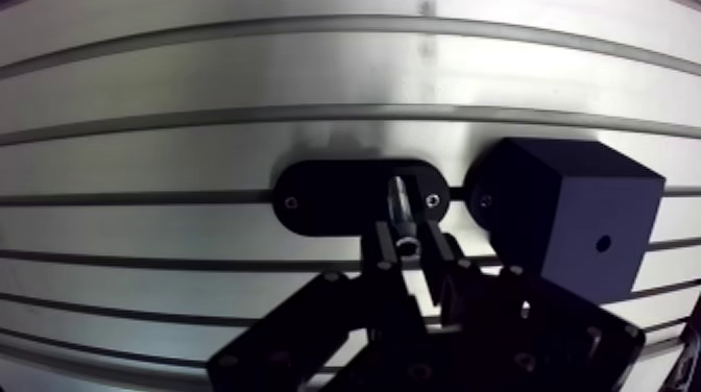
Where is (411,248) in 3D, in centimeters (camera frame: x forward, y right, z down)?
(17.1, 3.3, 2.1)

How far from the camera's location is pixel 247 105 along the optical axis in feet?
0.715

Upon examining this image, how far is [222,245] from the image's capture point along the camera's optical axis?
0.834 feet

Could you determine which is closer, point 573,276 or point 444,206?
point 573,276

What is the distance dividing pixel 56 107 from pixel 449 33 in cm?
25.2

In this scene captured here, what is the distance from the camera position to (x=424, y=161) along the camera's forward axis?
0.758 ft

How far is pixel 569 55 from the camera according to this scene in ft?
0.667

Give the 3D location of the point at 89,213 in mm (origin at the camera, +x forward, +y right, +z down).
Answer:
(246, -175, 9)

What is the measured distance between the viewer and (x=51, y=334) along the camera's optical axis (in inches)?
11.64

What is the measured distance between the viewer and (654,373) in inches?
12.13

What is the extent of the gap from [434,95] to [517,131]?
0.194ft

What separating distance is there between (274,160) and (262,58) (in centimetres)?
5.9

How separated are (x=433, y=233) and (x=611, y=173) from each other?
0.332 feet

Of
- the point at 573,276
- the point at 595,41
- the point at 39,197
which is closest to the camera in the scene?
the point at 573,276

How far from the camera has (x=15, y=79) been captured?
0.674ft

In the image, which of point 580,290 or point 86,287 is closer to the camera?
point 580,290

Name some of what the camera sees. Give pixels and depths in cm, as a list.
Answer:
- dark blue cube [563,219]: 16.9 cm
- black oval holder [334,198]: 22.6 cm

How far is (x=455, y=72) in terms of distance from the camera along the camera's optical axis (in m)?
0.210
